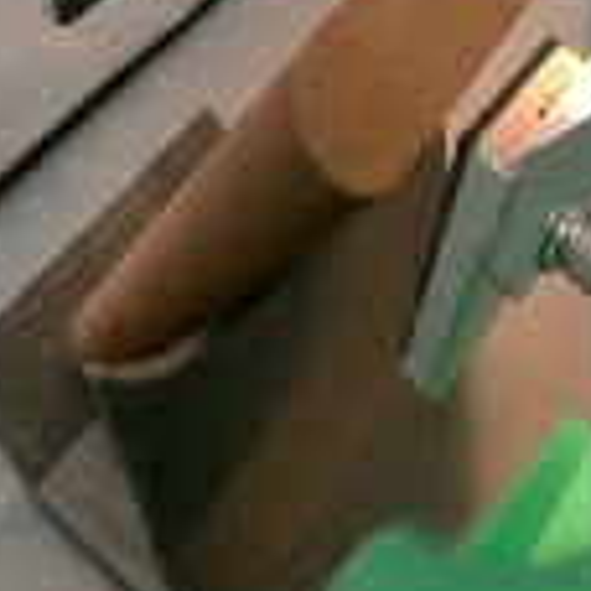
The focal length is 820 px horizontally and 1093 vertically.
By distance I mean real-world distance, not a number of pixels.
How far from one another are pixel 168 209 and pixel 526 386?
0.369 ft

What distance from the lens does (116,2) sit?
42.9 cm

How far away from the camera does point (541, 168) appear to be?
0.11 metres

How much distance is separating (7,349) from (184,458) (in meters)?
0.10

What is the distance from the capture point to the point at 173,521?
0.592ft

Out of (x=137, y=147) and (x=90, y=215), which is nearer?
(x=90, y=215)

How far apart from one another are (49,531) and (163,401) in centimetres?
9.5

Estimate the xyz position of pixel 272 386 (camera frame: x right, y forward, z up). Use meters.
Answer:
(-0.006, 0.197, -0.016)

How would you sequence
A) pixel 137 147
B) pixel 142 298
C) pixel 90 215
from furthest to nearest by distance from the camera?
pixel 137 147, pixel 90 215, pixel 142 298

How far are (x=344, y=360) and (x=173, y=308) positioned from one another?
53mm

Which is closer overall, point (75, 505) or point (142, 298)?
point (142, 298)

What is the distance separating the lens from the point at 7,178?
1.260ft

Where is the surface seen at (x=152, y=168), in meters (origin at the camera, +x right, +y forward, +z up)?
(-0.051, 0.287, 0.034)

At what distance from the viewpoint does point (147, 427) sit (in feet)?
0.55

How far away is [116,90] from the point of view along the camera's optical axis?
421 mm

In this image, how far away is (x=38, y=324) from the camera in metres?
0.26

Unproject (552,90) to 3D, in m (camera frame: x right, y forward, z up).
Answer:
(0.033, 0.111, 0.020)

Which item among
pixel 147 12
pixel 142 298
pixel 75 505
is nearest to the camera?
pixel 142 298

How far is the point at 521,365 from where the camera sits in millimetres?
243

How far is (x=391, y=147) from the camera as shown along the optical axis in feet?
0.46

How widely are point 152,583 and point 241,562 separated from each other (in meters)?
0.03

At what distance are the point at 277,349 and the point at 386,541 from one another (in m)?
0.11
